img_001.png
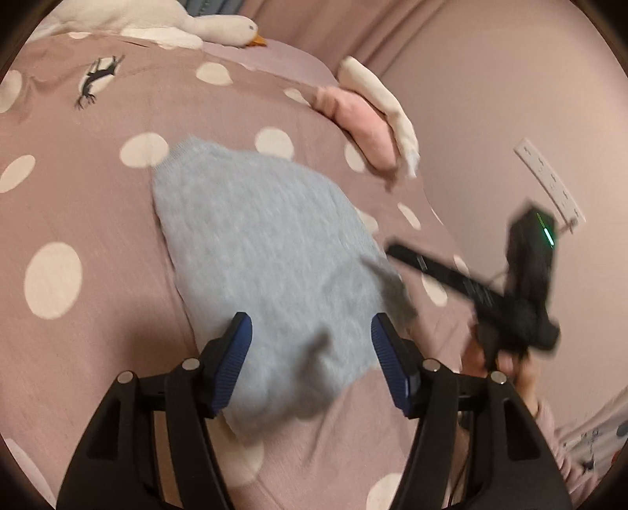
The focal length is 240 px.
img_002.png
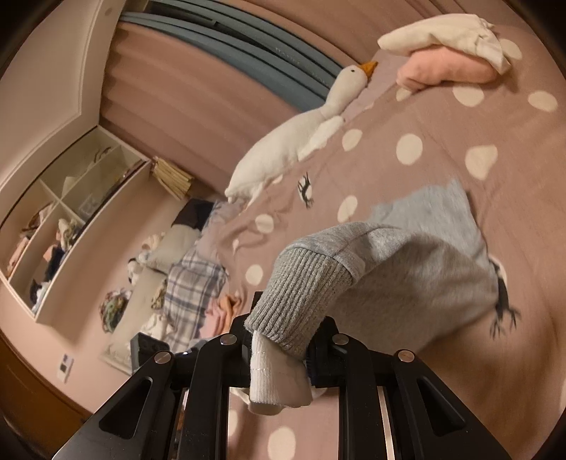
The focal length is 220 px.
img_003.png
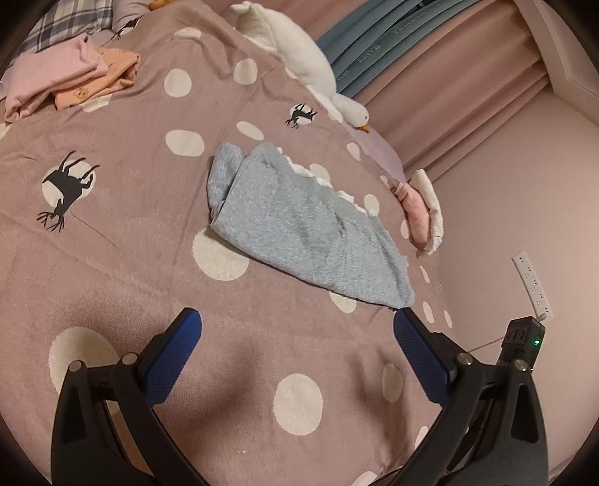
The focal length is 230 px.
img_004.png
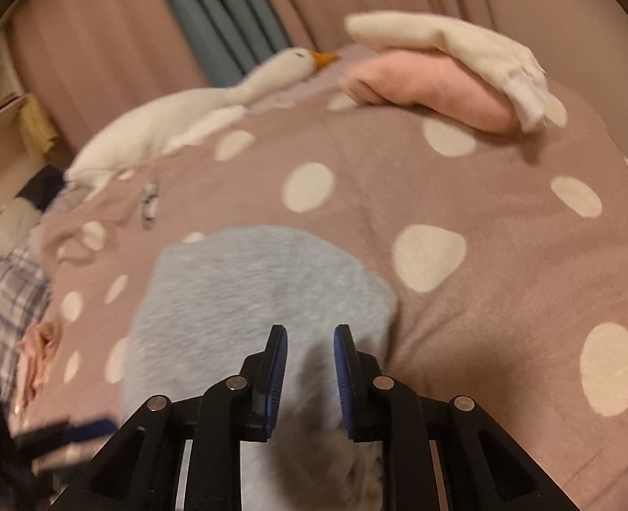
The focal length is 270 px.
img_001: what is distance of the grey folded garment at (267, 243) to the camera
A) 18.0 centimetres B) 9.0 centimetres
A)
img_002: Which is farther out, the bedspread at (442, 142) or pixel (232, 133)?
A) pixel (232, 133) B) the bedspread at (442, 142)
A)
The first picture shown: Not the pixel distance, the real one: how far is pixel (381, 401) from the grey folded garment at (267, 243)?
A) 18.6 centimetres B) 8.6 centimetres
A)
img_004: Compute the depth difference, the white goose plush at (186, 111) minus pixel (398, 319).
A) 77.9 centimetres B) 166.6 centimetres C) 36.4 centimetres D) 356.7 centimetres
C)
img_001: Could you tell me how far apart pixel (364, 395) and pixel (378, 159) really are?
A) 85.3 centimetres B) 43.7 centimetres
B)
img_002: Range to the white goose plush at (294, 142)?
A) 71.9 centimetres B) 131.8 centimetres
A)
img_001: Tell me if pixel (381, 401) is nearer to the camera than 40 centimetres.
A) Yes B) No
A)
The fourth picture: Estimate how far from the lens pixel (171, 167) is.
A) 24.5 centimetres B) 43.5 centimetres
B)
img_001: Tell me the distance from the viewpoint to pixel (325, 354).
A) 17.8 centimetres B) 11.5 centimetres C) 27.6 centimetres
A)
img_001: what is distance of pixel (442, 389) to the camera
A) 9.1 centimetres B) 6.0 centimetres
B)
